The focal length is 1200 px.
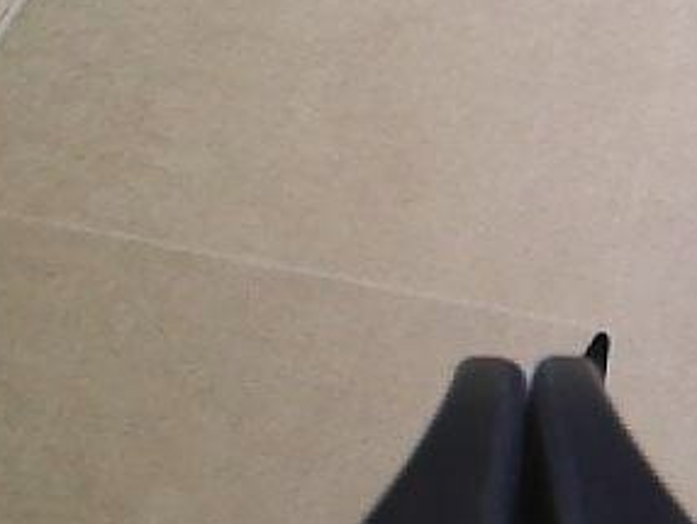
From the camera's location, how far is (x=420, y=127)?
0.309 metres

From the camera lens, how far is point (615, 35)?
320 millimetres

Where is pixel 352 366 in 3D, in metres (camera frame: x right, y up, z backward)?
(0.001, -0.023, -0.274)

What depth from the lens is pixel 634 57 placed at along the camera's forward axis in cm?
31.5

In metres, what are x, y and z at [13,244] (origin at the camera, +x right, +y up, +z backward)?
(-0.078, 0.005, -0.300)

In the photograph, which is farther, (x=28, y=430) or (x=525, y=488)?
(x=28, y=430)

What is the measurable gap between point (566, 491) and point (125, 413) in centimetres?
19.2

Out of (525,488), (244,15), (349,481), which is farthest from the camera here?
(244,15)

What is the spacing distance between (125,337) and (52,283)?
0.94 inches

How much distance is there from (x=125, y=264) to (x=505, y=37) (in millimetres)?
116

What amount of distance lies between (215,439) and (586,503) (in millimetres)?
184

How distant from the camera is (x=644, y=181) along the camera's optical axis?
0.293 m

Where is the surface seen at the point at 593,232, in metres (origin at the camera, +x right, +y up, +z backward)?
(0.059, 0.007, -0.287)

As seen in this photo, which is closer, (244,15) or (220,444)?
(220,444)

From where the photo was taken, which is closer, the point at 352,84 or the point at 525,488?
the point at 525,488

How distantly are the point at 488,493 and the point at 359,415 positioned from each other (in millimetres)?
176

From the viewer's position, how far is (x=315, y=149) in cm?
30.8

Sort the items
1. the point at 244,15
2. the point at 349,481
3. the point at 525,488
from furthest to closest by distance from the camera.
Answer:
the point at 244,15 > the point at 349,481 > the point at 525,488

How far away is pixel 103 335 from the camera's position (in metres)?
0.284

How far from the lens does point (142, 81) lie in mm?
325

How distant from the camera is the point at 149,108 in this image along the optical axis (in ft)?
1.048

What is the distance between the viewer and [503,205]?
0.964ft

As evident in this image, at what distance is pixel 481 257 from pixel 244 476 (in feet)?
0.238
